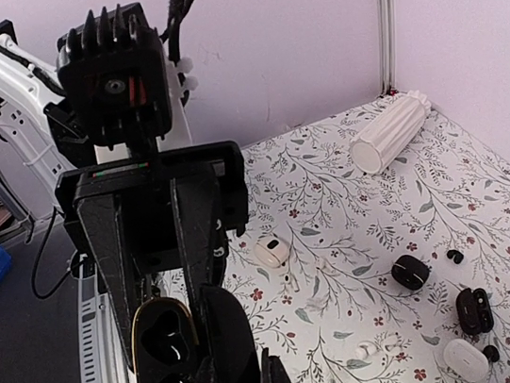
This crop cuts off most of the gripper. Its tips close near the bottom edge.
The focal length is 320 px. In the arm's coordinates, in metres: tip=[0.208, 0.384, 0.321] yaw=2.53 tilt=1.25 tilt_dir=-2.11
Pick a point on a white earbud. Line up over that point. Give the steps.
White earbud: at (366, 348)
Going straight down, the gripper lands at: (242, 369)
Error right in the image ≈ 0.088 m
Error up in the image ≈ 0.097 m
Image right, in the arm's axes = (cos(yaw), sin(yaw)) = (cos(2.53), sin(2.53)) = (-0.819, 0.574)
Image up, in the arm's axes = (-sin(yaw), cos(yaw)) = (-0.574, -0.819)
Move = error right × image right + error up × image up = 0.088 × (-0.819, 0.574) + 0.097 × (-0.574, -0.819) = (-0.128, -0.029) m
Target = tip + move = (0.208, 0.384) + (-0.128, -0.029) = (0.080, 0.355) m
Length of the move = √((-0.128)² + (-0.029)²) = 0.131 m
Lined up already (within 0.02 m)? 0.131 ≥ 0.02, so no
